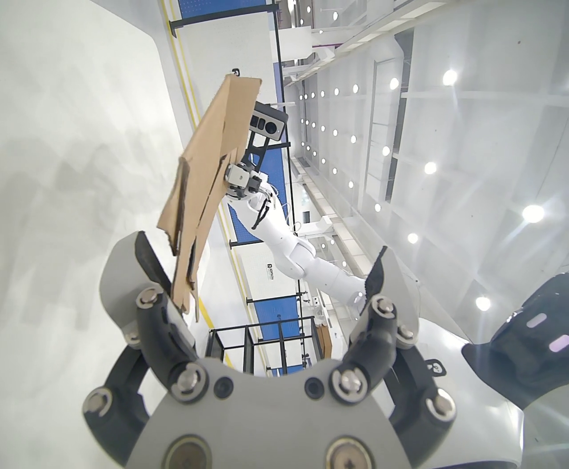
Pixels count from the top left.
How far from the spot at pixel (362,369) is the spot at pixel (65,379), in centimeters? 27.0 centimeters
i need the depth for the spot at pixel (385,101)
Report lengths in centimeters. 393.3 centimeters
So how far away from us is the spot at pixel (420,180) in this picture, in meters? 3.561 meters
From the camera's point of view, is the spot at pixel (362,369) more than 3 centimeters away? yes
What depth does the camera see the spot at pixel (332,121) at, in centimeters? 587.9 centimeters
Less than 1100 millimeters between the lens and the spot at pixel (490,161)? no
